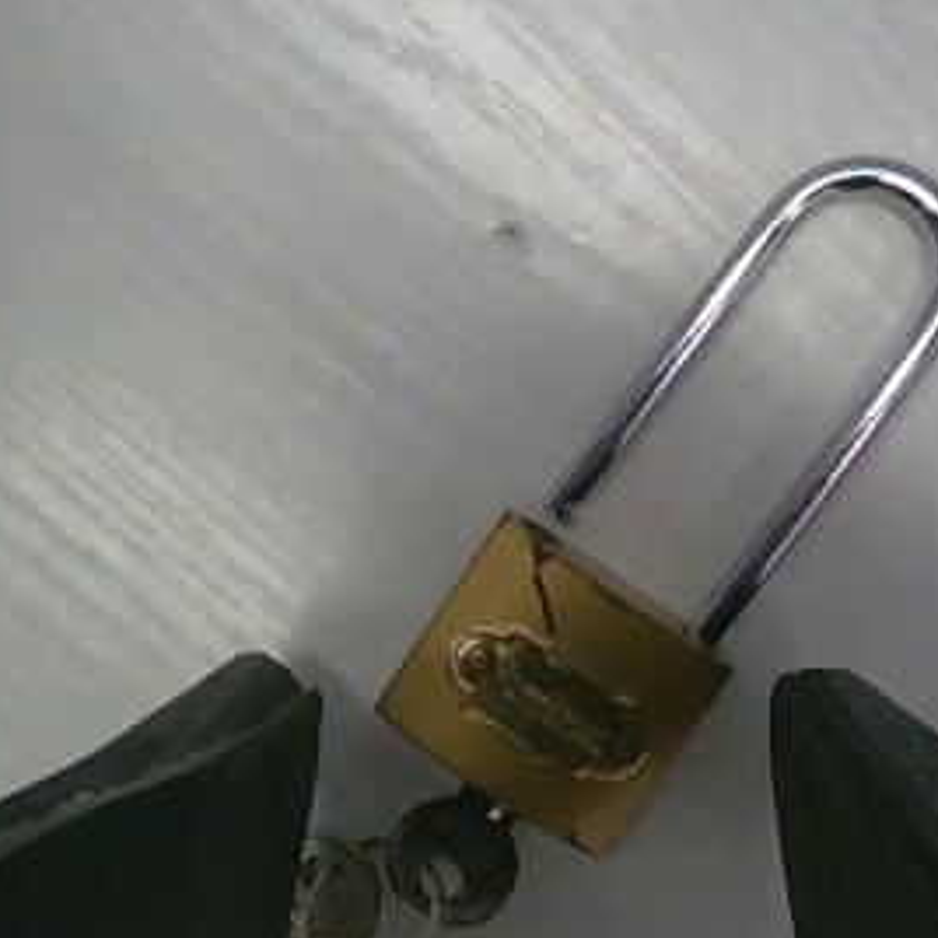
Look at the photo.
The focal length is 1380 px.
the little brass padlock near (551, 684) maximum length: 8.0 cm.
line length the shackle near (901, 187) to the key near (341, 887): 9.9 cm.
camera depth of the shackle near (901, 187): 14.7 cm.
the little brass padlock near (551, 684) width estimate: 2.5 cm.
